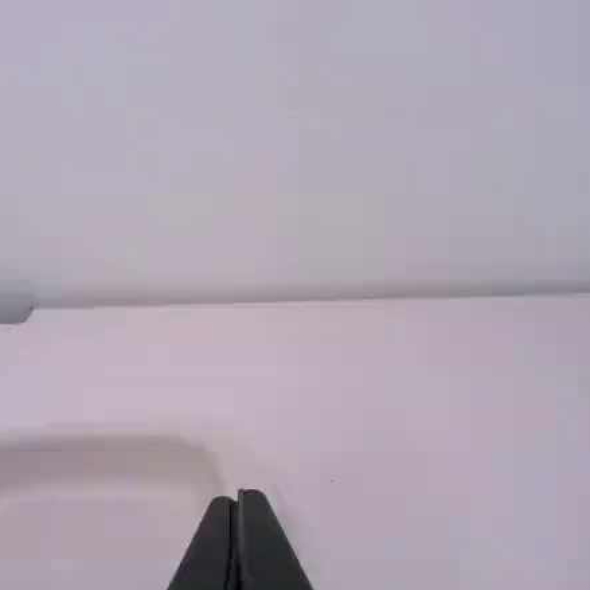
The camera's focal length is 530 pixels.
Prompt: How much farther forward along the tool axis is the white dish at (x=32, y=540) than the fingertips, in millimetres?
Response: About 157 mm.

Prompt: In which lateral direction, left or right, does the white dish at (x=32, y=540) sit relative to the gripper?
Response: Pretty sure it's left.

